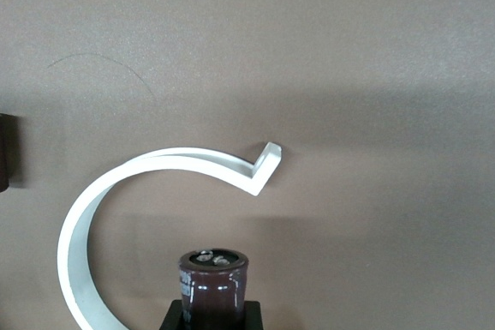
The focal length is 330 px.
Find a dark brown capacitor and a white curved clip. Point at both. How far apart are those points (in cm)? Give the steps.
Dark brown capacitor: pixel (212, 313), depth ≈ 12.9 cm
White curved clip: pixel (87, 219), depth ≈ 21.4 cm
Offset across the image ≈ 9.3 cm
Depth offset = 21.4 - 12.9 = 8.5 cm
Straight-line distance = √(offset across the image² + depth offset²) = √(9.3² + 8.5²) = 12.6 cm
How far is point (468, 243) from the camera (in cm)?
21.0
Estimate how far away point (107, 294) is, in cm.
24.0
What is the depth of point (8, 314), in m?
0.251
